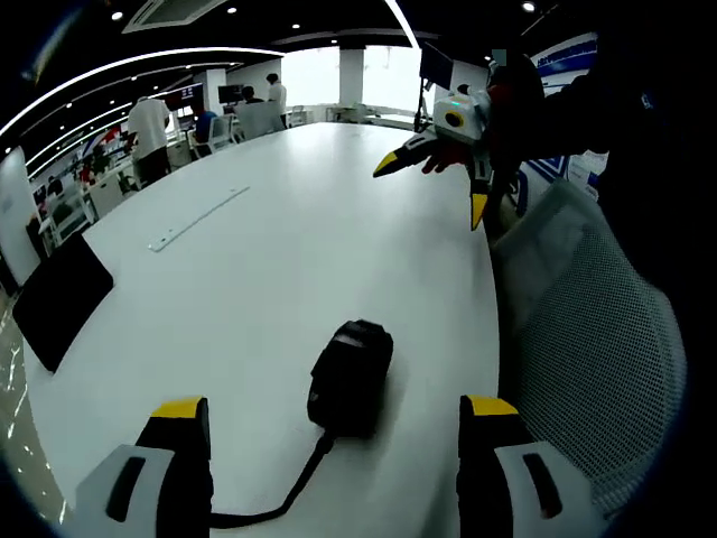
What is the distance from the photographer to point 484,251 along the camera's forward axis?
1.198 ft

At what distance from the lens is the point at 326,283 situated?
1.019ft

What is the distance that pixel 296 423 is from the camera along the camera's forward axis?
0.186m

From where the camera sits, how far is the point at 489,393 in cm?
19.8

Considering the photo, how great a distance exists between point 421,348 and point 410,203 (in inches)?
13.58

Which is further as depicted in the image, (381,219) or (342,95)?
(342,95)

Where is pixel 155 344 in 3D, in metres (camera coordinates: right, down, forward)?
(-0.251, 0.081, 0.229)

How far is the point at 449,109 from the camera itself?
21.8 cm

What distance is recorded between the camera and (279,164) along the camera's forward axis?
701 mm

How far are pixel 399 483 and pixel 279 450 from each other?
0.109m

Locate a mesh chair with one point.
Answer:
(588,325)

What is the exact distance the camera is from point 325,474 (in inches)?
5.99

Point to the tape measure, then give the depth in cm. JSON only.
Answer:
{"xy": [350, 376], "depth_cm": 14.7}

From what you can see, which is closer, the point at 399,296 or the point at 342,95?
the point at 399,296

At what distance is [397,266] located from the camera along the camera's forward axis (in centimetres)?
33.5

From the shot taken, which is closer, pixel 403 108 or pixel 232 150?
pixel 232 150

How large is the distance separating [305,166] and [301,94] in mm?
5503

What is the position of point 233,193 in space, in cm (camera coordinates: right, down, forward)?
(-29.5, -23.5, 54.1)

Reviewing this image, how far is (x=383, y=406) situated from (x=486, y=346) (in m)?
0.142
